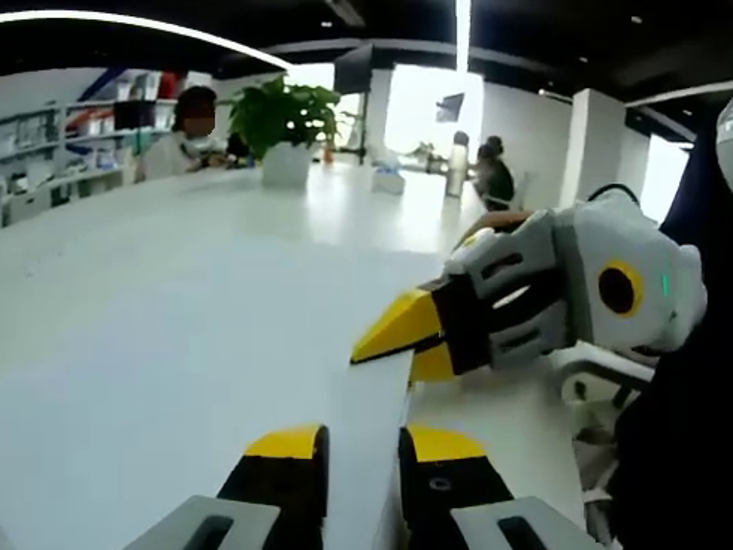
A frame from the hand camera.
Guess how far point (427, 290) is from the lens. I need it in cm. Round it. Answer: 15cm
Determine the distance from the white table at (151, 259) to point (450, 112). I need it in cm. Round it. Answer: 319cm
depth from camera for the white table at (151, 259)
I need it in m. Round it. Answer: 0.31m
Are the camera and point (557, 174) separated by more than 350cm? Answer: Yes
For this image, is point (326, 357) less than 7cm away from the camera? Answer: No
